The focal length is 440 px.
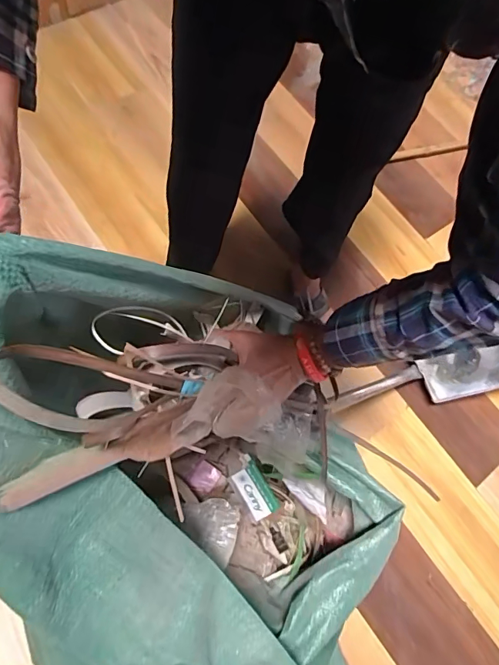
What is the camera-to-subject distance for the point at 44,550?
0.384m

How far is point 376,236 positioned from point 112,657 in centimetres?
119.1

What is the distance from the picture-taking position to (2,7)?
0.302 m

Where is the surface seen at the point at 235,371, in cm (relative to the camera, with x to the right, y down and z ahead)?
(-1.4, 3.7, 42.1)

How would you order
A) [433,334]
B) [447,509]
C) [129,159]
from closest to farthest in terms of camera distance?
[433,334]
[447,509]
[129,159]

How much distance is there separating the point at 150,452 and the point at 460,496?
3.110 feet

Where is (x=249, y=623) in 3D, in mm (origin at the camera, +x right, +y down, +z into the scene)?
(1, 344, 522)

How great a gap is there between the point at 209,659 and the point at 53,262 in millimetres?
469

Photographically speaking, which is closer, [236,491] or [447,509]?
[236,491]

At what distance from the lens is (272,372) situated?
458mm

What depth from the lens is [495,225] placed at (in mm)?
305

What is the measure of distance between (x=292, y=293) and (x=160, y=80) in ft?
3.001

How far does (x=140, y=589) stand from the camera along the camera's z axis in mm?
444

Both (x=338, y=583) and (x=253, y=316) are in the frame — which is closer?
(x=253, y=316)

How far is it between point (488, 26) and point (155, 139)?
4.509 feet

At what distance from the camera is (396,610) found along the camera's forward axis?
959mm

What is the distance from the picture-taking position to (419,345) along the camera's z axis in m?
0.400

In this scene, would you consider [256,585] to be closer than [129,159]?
Yes

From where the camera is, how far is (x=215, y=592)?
50.0 centimetres

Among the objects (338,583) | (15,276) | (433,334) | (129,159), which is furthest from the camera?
(129,159)

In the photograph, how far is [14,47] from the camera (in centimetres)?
30.9

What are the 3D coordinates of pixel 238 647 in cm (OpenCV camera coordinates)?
(-1.3, 37.0, 51.8)

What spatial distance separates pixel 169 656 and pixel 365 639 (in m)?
0.663
